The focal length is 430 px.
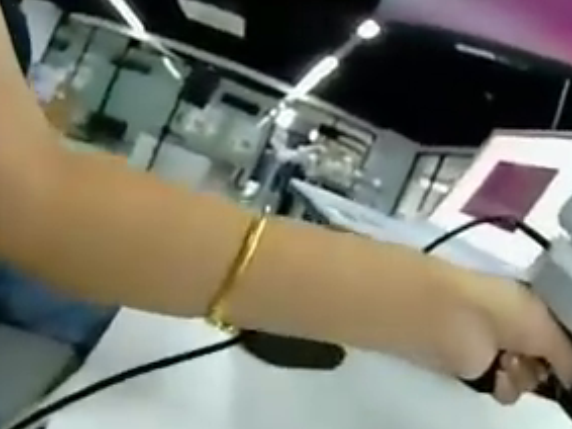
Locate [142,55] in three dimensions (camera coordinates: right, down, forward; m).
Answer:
(-1.796, -2.126, 5.093)

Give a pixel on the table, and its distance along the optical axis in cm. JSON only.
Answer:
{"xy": [164, 427], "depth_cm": 18.6}

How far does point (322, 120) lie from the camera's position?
18.633ft

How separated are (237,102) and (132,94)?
1.373 m

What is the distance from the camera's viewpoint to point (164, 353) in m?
0.260

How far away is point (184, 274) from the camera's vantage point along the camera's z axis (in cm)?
19.3

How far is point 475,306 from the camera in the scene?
0.189 metres

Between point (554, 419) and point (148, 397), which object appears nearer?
point (148, 397)

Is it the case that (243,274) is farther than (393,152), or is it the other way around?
(393,152)

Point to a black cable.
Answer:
[124, 377]

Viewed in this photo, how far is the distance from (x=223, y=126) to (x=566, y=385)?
18.252 feet

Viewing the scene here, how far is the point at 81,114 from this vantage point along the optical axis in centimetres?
492.0

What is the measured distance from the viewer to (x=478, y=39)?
542mm

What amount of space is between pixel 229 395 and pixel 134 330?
81 millimetres

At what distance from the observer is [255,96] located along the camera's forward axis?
5540mm

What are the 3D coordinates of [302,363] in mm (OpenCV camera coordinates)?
(14, 119, 329)

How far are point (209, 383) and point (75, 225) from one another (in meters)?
0.129

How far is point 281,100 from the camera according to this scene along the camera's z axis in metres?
5.581

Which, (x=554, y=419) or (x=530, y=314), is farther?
(x=554, y=419)
